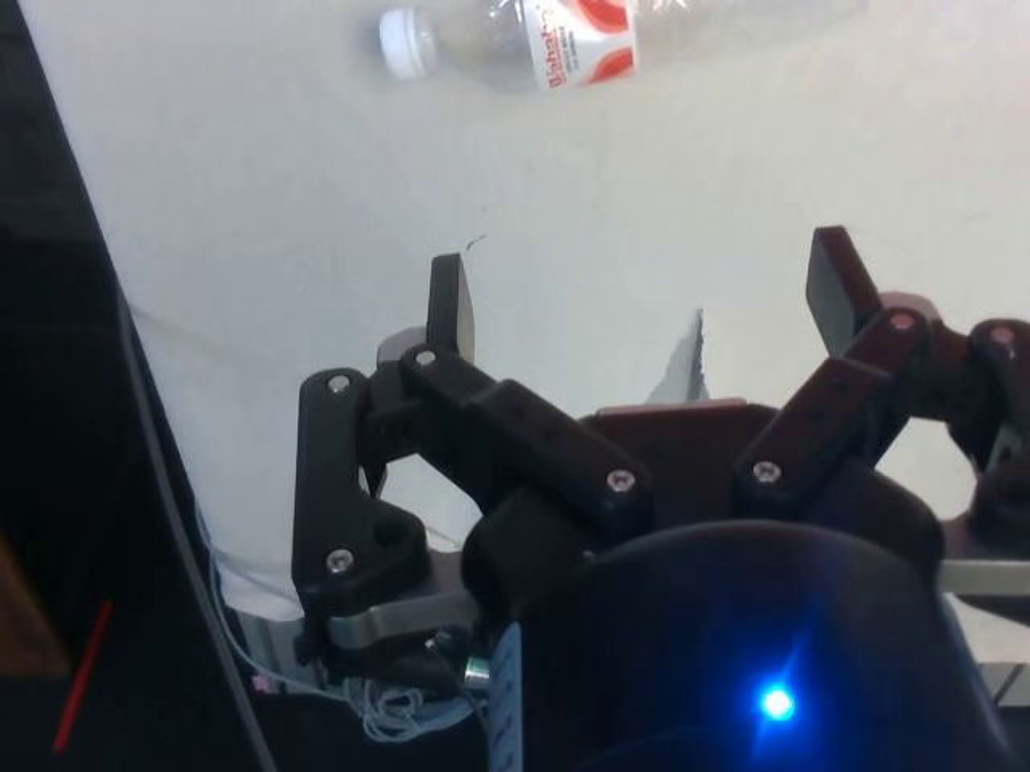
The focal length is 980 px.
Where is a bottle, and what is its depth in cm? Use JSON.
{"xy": [517, 44], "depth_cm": 45.8}
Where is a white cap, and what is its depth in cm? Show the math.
Pixel: (406, 36)
Opposite edges: (384, 50), (432, 36)
Span in the image = sqrt((432 - 384)^2 + (50 - 36)^2) = 50 px
Actual span: about 2.4 cm
Depth = focal length * actual span / span in the image = 980 * 2.4 / 50 = 47.0 cm
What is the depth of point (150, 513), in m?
1.172
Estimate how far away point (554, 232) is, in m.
0.600
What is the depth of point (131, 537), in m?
1.154
